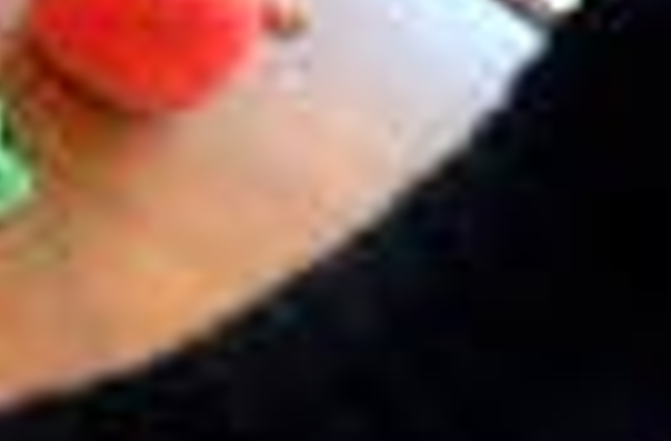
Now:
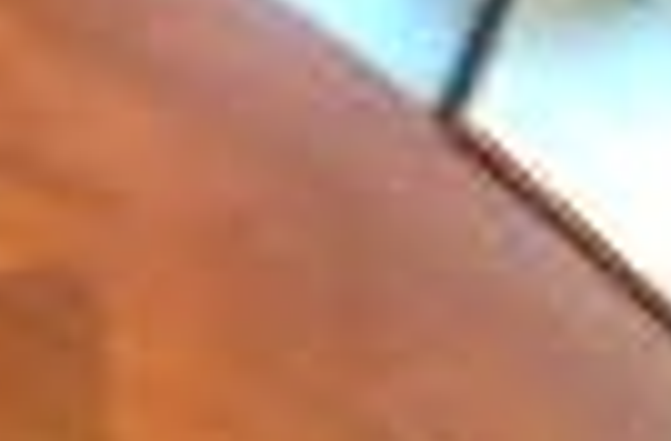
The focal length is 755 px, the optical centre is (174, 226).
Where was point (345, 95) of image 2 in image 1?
out of view
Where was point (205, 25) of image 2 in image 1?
out of view
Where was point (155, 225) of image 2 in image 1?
out of view
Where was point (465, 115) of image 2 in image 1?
out of view
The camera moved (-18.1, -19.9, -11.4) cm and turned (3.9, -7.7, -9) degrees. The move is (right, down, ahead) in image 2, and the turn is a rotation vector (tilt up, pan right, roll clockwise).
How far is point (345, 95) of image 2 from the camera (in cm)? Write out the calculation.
In image 1: out of view, so can't triangulate
Depth by eye ≈ 45.7 cm
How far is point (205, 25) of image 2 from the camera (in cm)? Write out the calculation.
In image 1: out of view, so can't triangulate
Depth by eye ≈ 43.8 cm
